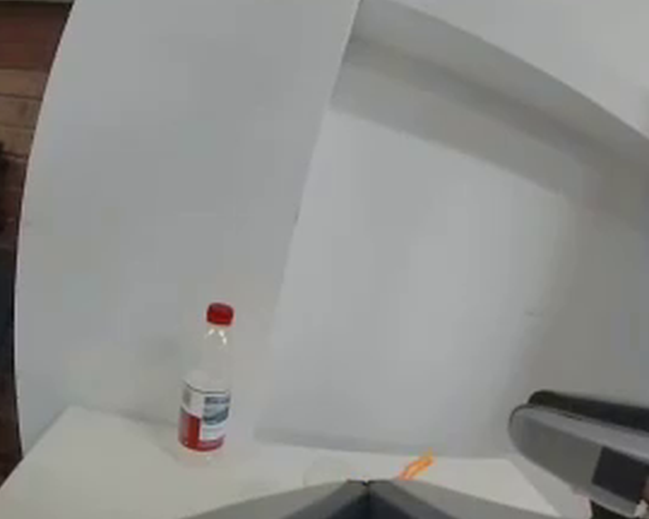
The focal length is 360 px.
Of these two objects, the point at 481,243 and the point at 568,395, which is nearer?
the point at 568,395

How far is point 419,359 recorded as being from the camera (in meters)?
0.71

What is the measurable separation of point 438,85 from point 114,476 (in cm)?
79.8

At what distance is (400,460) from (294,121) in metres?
0.56

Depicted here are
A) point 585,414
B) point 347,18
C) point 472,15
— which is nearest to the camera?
point 585,414

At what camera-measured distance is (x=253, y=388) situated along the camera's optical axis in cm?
49.0

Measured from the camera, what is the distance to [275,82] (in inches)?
17.29

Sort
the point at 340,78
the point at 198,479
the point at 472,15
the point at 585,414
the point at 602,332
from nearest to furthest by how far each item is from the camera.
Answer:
the point at 585,414
the point at 198,479
the point at 472,15
the point at 340,78
the point at 602,332

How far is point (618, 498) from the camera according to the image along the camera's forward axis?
0.11 meters

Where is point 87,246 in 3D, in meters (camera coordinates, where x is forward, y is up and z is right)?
(0.442, 0.024, -0.316)

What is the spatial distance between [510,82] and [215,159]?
1.760 feet

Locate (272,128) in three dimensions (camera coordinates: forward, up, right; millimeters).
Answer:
(447, 165, -65)

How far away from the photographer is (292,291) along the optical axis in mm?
657

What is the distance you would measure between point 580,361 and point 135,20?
3.678ft

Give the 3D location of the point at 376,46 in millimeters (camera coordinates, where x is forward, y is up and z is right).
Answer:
(611, 384, 89)

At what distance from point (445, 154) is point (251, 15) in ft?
1.35

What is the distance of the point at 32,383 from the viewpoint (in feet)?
1.50

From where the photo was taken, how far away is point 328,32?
43.7cm

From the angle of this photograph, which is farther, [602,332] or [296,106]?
[602,332]

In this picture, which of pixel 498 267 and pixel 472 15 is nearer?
pixel 472 15

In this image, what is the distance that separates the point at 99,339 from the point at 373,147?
0.54 meters

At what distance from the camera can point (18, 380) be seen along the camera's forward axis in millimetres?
453

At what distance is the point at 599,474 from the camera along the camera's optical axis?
0.381 feet
